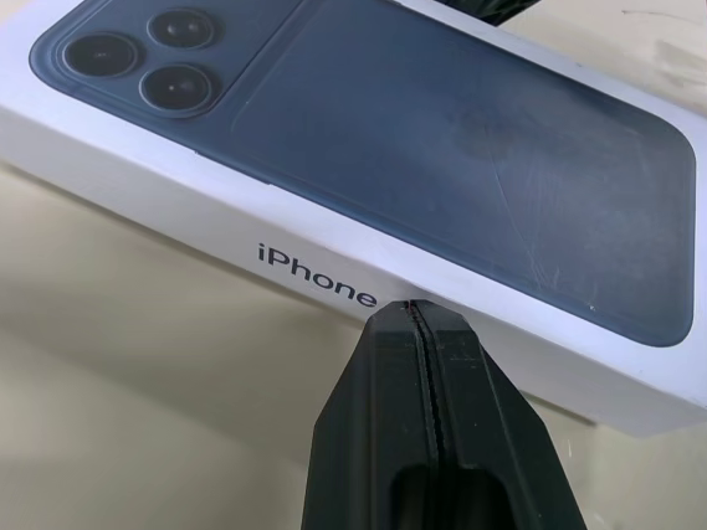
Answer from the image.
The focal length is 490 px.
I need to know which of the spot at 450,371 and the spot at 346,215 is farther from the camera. That's the spot at 346,215.
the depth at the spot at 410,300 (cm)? Roughly 9.2 centimetres from the viewpoint.
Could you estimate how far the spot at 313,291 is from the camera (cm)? 10.9 centimetres.
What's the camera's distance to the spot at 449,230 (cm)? 10.1 centimetres, roughly.
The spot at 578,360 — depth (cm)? That's 9.4 centimetres.
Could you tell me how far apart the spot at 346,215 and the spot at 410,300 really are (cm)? Best guess: 2.2 centimetres.
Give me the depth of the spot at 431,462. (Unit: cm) 5.7 centimetres from the camera.
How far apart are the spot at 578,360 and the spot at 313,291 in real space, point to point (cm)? Best guess: 5.6 centimetres.
